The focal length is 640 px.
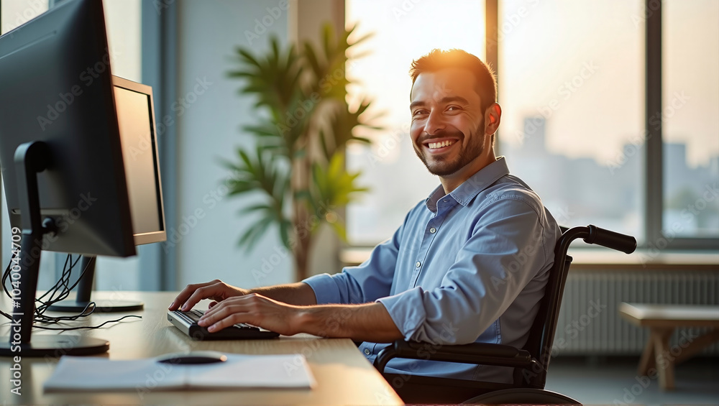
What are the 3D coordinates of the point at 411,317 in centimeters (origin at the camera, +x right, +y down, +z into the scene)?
(10, 22, 125)

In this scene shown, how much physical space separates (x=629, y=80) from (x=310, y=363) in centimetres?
428

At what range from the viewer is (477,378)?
1.39m

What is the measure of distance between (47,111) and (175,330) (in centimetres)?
50

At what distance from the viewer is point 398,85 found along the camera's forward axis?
461 centimetres

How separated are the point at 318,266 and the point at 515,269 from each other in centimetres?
321

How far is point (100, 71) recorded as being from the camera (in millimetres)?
968

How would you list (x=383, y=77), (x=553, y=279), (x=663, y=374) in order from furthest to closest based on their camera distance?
(x=383, y=77) → (x=663, y=374) → (x=553, y=279)

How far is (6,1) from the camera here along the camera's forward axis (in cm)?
257

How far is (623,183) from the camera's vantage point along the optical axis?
4672mm

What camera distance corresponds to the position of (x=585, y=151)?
4.65 metres

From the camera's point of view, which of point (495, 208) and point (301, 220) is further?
point (301, 220)

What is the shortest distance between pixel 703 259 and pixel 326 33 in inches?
119

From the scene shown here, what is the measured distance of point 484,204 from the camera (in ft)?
4.88

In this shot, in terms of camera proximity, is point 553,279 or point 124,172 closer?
point 124,172

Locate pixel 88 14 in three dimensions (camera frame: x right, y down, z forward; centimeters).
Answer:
(-42, -29, 98)

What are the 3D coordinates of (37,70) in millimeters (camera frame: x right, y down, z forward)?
(-557, -230, 1102)

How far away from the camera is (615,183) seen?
15.3 ft

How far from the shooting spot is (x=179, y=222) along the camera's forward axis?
4043mm

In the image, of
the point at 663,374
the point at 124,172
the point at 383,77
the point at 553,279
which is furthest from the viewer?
the point at 383,77

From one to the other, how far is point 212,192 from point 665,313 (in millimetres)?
2873

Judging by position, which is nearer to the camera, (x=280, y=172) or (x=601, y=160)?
(x=280, y=172)

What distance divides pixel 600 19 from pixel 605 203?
4.39ft
